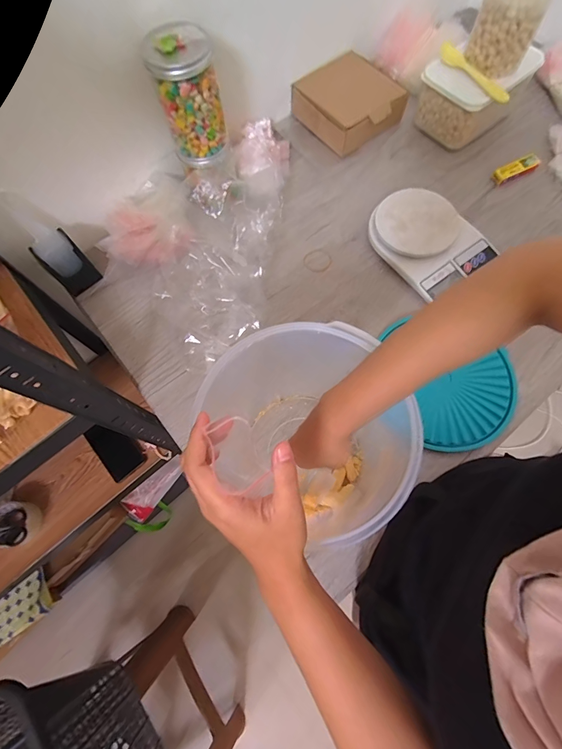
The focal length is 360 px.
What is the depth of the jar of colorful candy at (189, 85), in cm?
52.1
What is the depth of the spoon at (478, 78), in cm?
59.9
